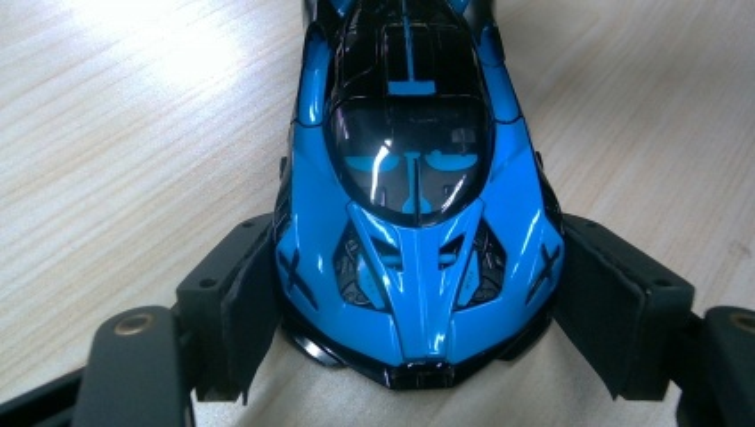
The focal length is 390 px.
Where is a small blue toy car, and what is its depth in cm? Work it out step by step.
Position in the image: (417, 230)
Edges: (280, 193), (552, 193)
Size in the image = 552 - 280 = 272 px
Actual size ≈ 6.0 cm
Distance = focal length × actual size / size in the image = 390 × 6.0 / 272 = 8.6 cm
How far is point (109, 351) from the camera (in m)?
0.052
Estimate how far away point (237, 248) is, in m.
0.075
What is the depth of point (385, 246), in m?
0.079
